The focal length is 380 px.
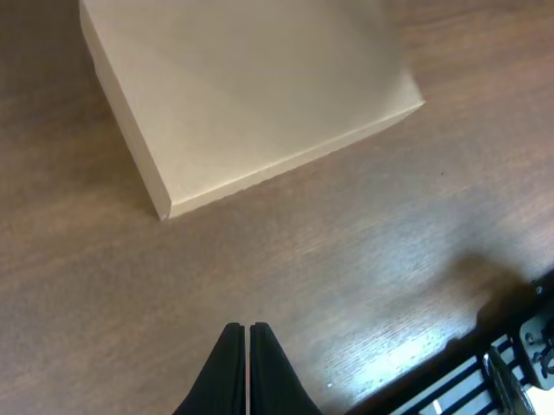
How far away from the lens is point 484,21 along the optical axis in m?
0.469

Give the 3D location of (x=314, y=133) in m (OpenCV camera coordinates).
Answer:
(0.023, -0.047, 0.242)

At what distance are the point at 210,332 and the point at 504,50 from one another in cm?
47.8

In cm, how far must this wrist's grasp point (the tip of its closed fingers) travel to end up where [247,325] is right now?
22.7

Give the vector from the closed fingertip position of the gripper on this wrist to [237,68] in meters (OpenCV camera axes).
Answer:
(-0.017, -0.119, 0.133)

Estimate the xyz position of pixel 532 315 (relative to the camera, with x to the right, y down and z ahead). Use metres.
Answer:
(0.259, 0.110, 0.395)

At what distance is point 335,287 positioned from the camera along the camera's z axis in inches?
13.63

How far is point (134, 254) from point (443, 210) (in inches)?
12.24

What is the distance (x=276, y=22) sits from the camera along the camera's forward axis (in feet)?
0.796

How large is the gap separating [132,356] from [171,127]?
0.180 metres

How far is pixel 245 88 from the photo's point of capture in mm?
228

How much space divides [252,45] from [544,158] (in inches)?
16.34

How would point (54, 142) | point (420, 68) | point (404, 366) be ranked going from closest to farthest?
point (54, 142) → point (404, 366) → point (420, 68)

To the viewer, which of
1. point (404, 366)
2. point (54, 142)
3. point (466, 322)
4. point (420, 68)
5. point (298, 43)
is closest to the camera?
point (298, 43)

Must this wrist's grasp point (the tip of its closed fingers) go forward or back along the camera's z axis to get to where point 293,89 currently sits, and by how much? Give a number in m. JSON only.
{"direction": "forward", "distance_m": 0.145}

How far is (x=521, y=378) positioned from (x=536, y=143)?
0.890ft

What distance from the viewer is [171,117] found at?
0.209 m

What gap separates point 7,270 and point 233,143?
7.47 inches

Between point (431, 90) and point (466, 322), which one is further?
point (431, 90)

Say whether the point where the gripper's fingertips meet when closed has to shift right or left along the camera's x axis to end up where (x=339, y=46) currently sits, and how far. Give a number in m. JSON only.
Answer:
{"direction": "right", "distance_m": 0.050}

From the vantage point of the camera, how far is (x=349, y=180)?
36.8cm

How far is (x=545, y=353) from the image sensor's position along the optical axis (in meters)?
0.386

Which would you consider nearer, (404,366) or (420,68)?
(404,366)

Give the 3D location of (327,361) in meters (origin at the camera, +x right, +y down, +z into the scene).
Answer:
(0.044, 0.136, 0.333)

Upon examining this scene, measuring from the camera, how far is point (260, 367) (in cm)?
6.9

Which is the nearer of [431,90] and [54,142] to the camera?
[54,142]

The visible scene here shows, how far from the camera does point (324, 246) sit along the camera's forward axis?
1.143 feet
